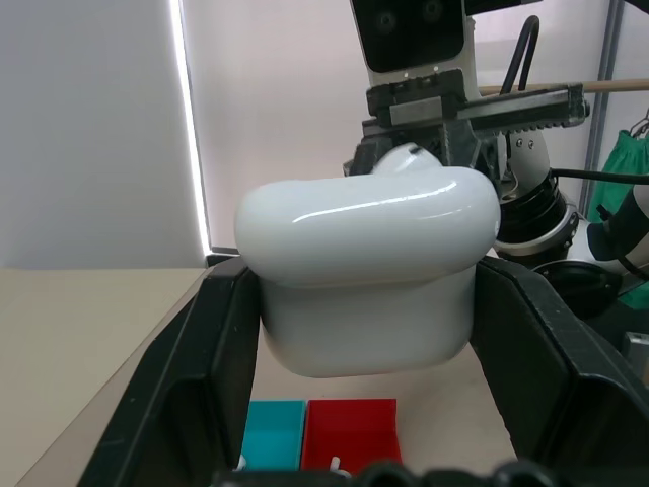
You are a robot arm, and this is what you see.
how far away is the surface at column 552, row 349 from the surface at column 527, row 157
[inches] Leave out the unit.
9.2
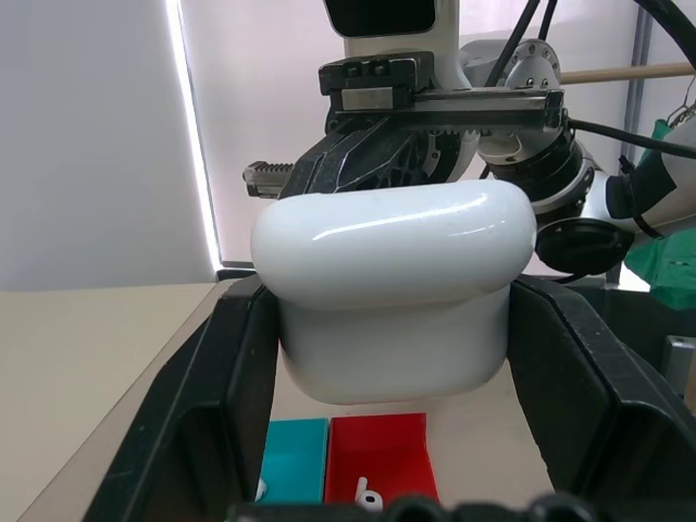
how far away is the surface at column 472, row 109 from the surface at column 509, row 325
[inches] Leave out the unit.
2.9
